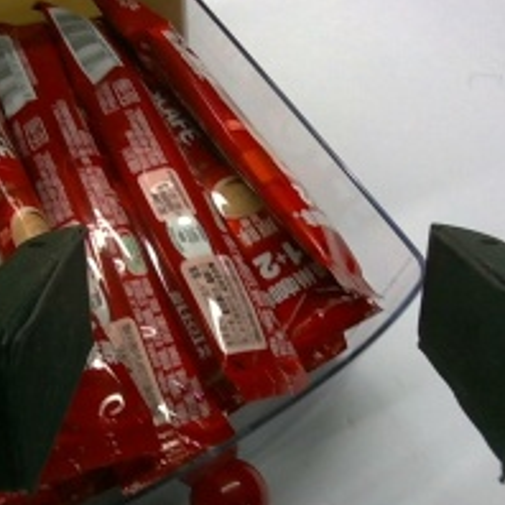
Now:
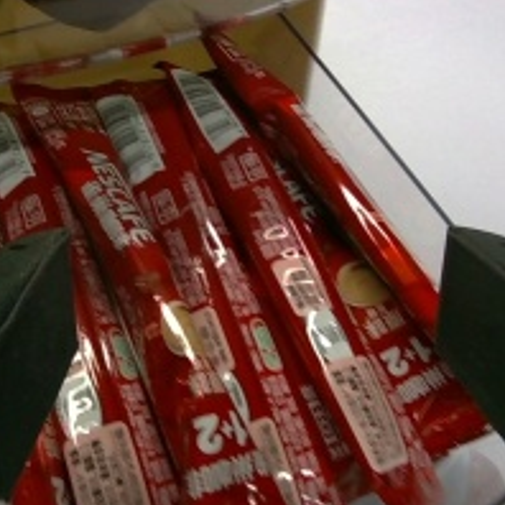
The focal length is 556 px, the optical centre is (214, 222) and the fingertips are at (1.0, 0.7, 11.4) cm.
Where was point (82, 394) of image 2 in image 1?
out of view
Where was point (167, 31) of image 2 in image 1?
out of view
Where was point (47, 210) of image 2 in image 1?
out of view
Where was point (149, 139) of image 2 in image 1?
[22, 71]
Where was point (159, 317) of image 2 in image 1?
[10, 222]
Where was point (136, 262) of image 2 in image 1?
out of view
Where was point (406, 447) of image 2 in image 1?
[266, 336]
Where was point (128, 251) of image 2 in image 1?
out of view
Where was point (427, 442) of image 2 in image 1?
[294, 337]
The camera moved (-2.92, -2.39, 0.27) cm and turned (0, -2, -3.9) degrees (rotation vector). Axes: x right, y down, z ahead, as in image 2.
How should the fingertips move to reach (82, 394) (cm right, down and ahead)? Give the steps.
In image 1: out of view, so can't triangulate
Estimated depth ≈ 12.3 cm
Right of the camera = (x − centre x) × depth ÷ focal length = (82 − 214) × 12.3 ÷ 556 = -2.9 cm
Down from the camera = (y − centre y) × depth ÷ focal length = (394 − 222) × 12.3 ÷ 556 = 3.8 cm
From the fingertips = (right, down, depth) − fingertips = (-2.9, 3.8, 12.3) − (1.0, 0.7, 11.4) = (-3.9, 3.1, 0.9) cm
Is that point where the fingertips would close? no
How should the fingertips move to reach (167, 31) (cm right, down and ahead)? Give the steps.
In image 1: out of view, so can't triangulate
Estimated depth ≈ 13.6 cm
Right of the camera = (x − centre x) × depth ÷ focal length = (167 − 214) × 13.6 ÷ 556 = -1.1 cm
Down from the camera = (y − centre y) × depth ÷ focal length = (31 − 222) × 13.6 ÷ 556 = -4.7 cm
From the fingertips = (right, down, depth) − fingertips = (-1.1, -4.7, 13.6) − (1.0, 0.7, 11.4) = (-2.1, -5.4, 2.2) cm
Is that point where the fingertips would close? no
